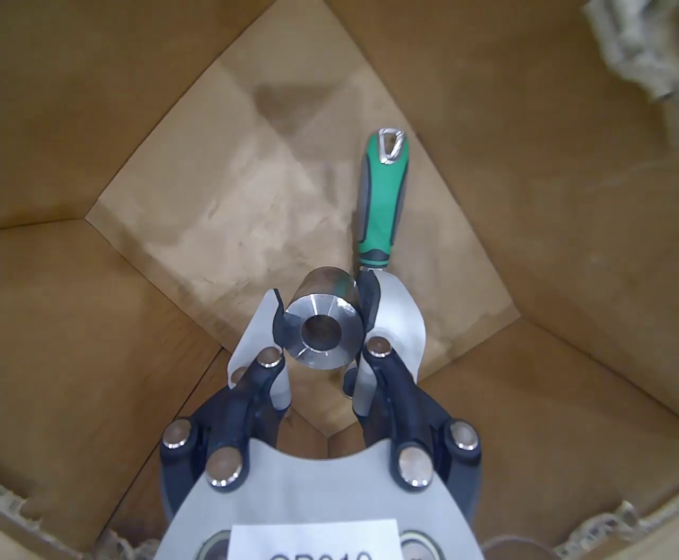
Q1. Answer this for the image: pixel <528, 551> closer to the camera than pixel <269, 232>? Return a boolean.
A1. True

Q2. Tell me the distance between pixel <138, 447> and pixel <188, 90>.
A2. 0.214 m.

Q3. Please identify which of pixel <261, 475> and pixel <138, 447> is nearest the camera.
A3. Pixel <261, 475>.

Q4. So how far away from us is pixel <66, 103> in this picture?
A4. 0.104 m.

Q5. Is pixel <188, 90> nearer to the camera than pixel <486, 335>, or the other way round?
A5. Pixel <188, 90>.

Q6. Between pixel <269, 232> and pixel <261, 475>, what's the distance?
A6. 0.164 m.

